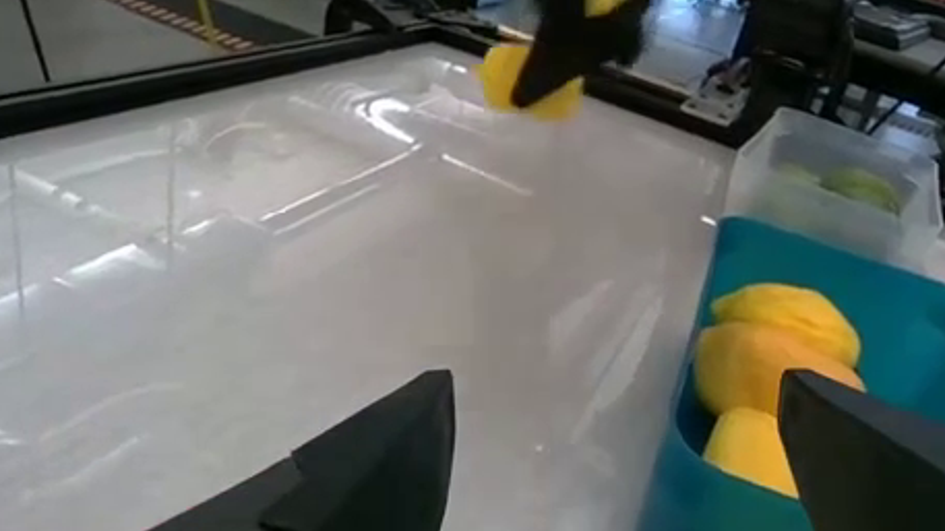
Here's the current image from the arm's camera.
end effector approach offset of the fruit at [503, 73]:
13.9 inches
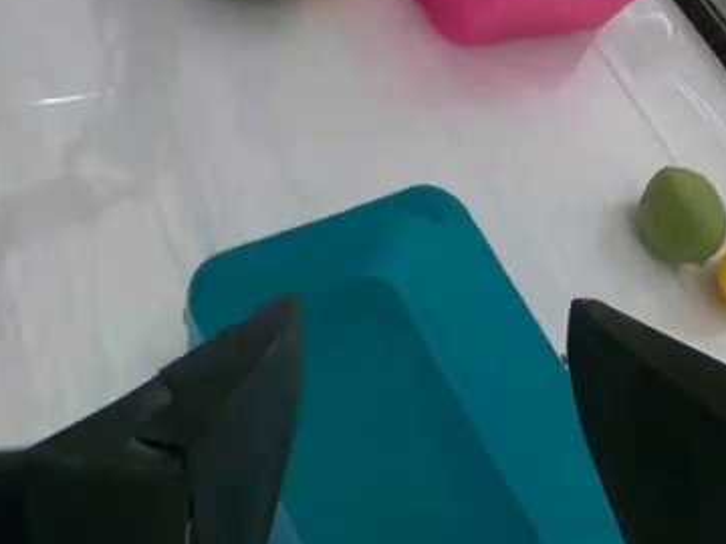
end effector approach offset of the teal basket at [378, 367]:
6.4 inches
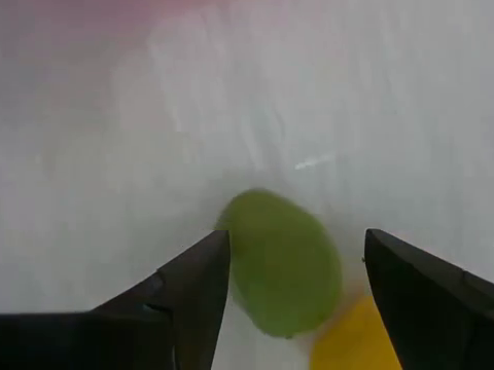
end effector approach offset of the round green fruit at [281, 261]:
1.2 inches
